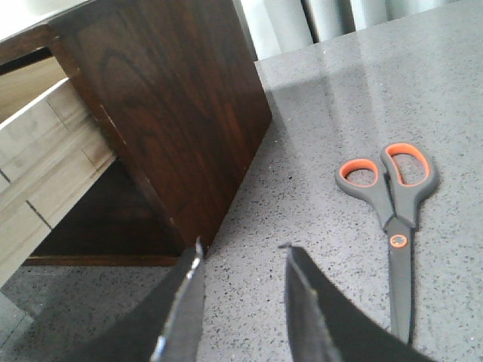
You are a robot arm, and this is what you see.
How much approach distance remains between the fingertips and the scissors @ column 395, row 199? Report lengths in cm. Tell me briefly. Looks like 15.6 cm.
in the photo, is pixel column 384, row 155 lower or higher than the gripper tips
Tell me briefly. In the photo, pixel column 384, row 155 appears higher than the gripper tips.
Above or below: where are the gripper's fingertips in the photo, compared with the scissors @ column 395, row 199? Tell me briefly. In the photo, the gripper's fingertips are below the scissors @ column 395, row 199.
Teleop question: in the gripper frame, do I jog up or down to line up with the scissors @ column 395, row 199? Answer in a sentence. It's down in the gripper's frame.
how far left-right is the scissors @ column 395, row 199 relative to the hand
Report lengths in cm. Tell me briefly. Best guess: 11.6 cm right.
